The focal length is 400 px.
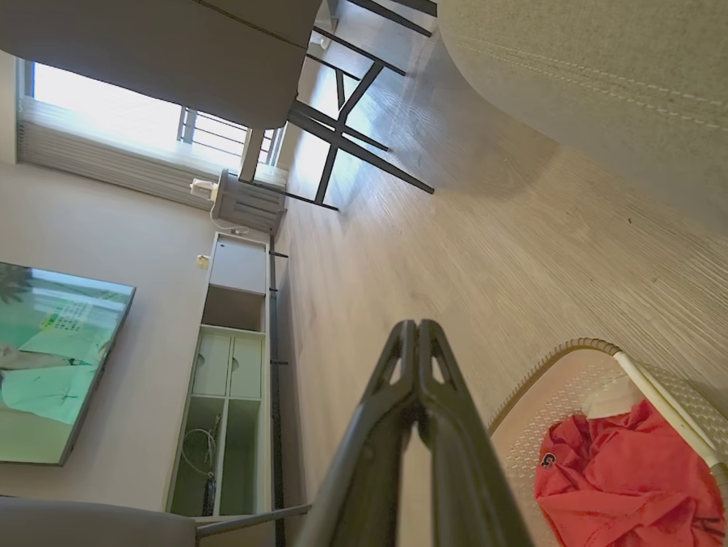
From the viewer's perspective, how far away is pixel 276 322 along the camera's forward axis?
3.07m

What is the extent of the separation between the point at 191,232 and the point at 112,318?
1416 millimetres

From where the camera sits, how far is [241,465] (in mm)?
2001

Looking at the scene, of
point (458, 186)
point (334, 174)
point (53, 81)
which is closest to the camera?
point (458, 186)

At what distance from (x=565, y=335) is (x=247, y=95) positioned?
2.664 feet

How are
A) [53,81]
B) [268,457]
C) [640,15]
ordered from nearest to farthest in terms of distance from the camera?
[640,15] < [268,457] < [53,81]

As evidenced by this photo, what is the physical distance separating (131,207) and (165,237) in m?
0.55

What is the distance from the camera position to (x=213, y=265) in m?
2.75

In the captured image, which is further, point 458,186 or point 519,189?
point 458,186

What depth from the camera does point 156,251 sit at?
3.52 metres

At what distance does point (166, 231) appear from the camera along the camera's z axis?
381.7 centimetres

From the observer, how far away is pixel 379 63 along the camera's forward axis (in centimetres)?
148.3

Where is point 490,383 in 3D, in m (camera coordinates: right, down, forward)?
(0.235, 0.204, 0.727)

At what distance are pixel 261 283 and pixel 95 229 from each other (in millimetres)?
1732

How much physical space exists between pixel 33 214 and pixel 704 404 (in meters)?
4.29

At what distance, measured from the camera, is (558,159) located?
66.7cm

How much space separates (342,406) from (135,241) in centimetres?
286.2

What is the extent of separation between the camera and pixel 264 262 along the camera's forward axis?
9.810 ft

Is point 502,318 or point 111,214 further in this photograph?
point 111,214

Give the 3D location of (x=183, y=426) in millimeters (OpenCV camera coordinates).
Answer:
(-808, 692, 1940)

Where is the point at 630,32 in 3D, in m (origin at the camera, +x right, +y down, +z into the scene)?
(0.129, -0.117, 0.177)

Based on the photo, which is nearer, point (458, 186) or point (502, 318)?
point (502, 318)

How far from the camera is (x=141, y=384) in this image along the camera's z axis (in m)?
2.43
